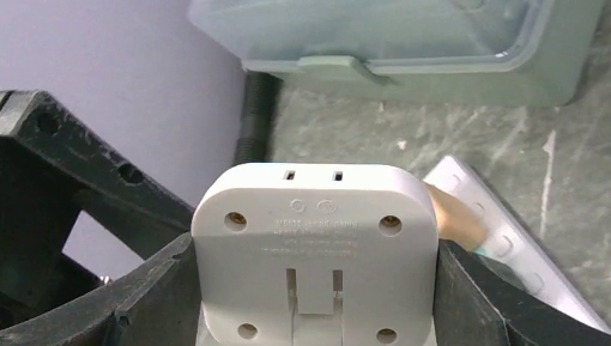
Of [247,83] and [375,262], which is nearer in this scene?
[375,262]

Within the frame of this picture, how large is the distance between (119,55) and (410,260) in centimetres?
70.3

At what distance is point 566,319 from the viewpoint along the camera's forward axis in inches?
3.29

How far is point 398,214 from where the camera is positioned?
0.13 metres

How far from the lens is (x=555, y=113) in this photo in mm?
461

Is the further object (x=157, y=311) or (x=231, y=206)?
(x=231, y=206)

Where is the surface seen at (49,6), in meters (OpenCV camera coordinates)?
(-0.326, -0.213, 0.693)

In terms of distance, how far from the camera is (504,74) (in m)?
0.40

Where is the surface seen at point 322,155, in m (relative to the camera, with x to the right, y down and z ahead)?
(0.025, -0.024, 0.700)

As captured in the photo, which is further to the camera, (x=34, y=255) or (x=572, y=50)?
(x=572, y=50)

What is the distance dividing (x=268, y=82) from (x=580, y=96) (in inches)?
19.28

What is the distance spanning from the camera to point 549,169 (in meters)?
0.45

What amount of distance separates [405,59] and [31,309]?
0.37m

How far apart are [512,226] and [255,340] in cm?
33.3

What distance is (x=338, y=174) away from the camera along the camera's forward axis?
13.6cm

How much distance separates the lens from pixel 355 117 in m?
0.68

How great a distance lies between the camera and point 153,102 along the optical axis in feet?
2.55

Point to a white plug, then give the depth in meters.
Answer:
(313, 256), 0.136 meters
